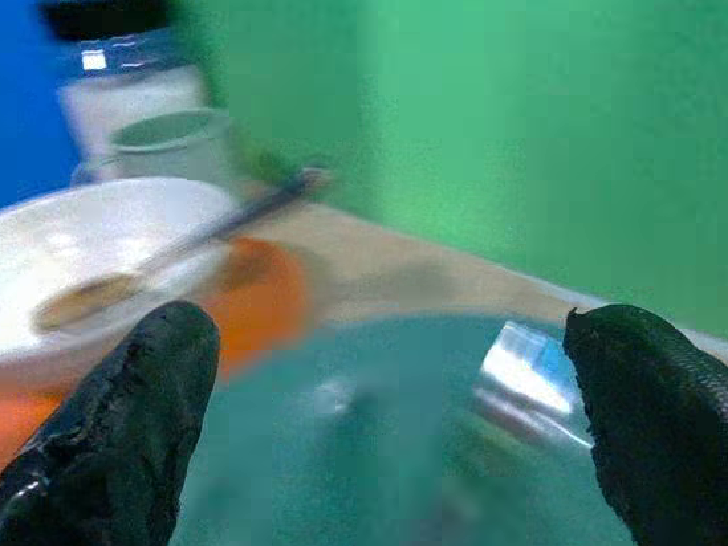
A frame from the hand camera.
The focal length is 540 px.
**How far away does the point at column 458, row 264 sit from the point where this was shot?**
Roughly 32 cm from the viewpoint.

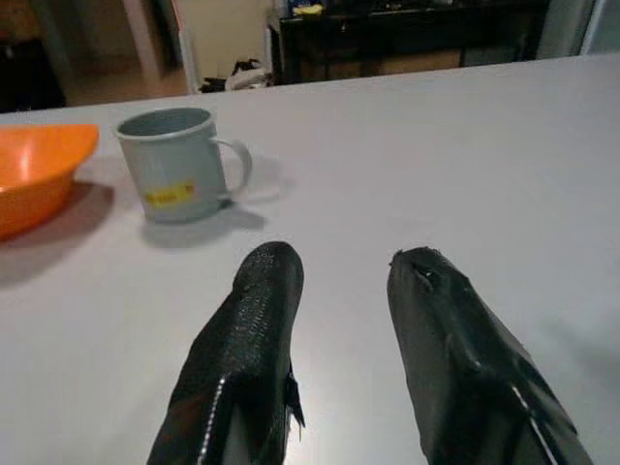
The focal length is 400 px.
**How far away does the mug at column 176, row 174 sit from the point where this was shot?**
Roughly 31 cm from the viewpoint.

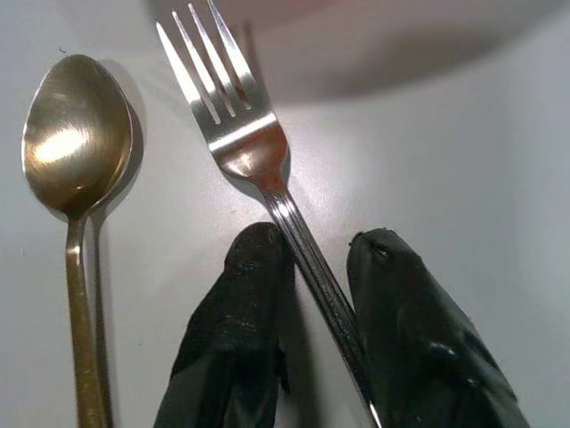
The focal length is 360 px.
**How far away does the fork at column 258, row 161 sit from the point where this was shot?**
Roughly 11 cm from the viewpoint.

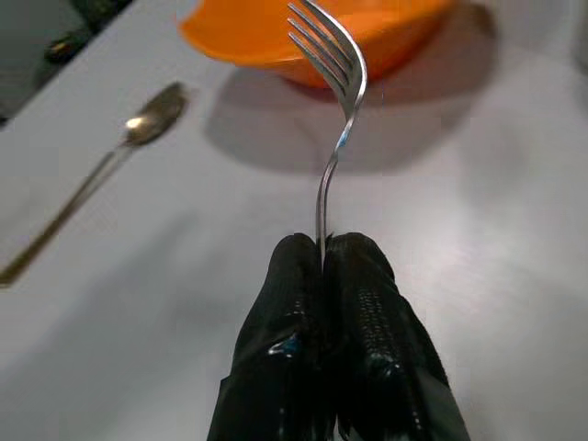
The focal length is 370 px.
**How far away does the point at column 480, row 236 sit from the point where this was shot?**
Roughly 15 cm from the viewpoint.

